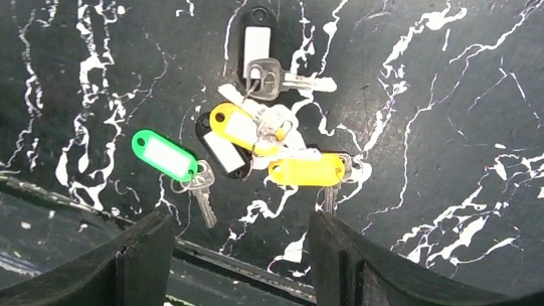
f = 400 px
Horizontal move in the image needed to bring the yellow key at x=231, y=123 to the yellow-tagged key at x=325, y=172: right.
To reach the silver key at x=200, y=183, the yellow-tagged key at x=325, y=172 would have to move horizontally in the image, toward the left.
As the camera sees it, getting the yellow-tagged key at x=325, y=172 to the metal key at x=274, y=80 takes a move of 34 millimeters left, 55 millimeters up and 19 millimeters back.
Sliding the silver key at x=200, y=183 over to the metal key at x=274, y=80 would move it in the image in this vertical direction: up.
